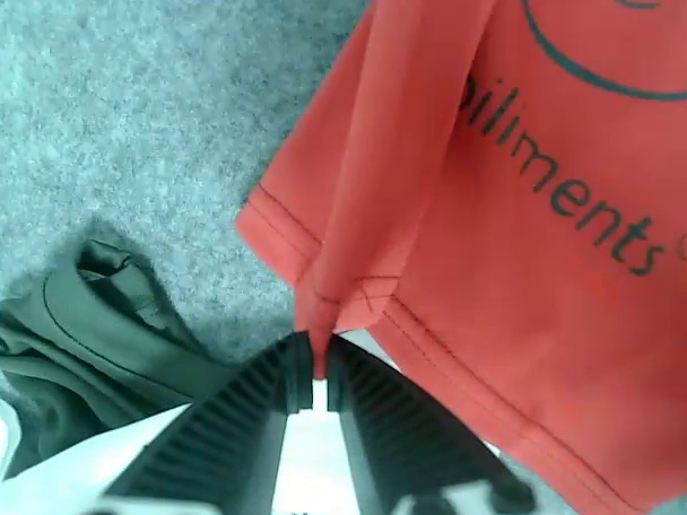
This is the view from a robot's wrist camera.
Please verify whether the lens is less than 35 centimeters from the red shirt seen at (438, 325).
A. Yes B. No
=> A. Yes
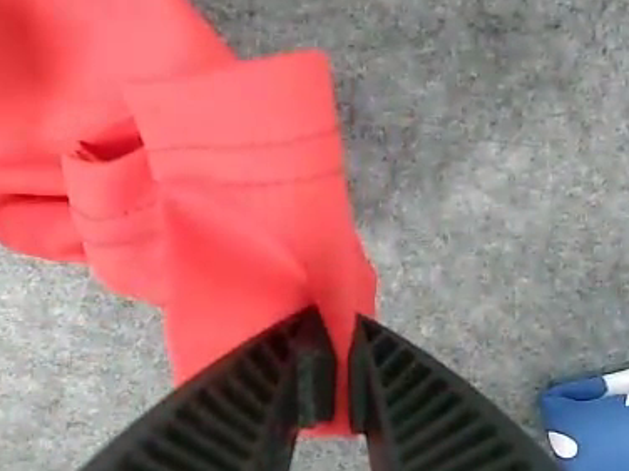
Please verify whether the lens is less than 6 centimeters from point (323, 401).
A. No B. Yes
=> A. No
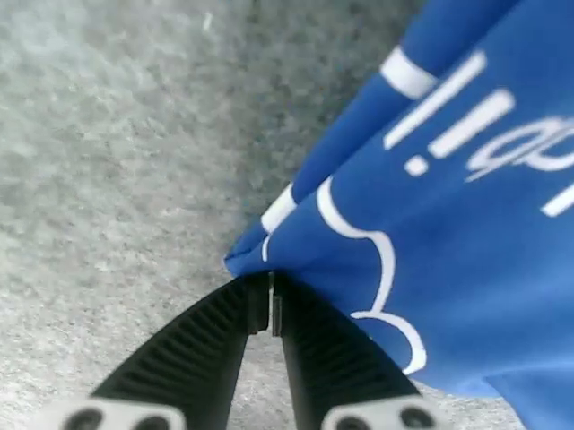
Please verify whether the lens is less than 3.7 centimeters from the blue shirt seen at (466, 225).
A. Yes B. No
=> B. No
